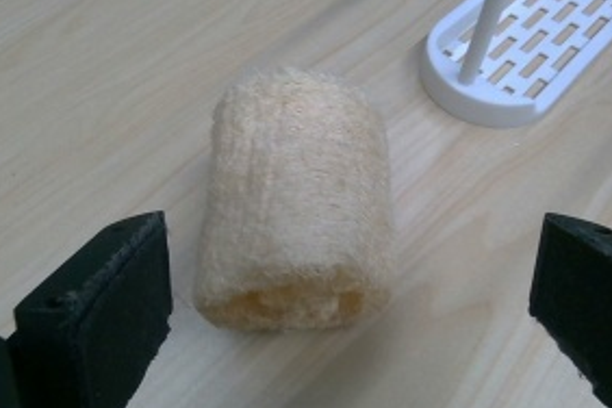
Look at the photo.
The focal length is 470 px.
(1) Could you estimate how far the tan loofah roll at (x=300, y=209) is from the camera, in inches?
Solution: About 5.1 in
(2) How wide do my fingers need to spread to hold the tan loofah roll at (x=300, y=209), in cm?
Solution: About 5.7 cm
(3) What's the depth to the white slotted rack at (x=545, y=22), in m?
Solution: About 0.250 m
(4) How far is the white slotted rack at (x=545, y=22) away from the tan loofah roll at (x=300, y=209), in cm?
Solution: About 20.3 cm
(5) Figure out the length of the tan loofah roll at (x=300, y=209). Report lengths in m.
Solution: About 0.085 m
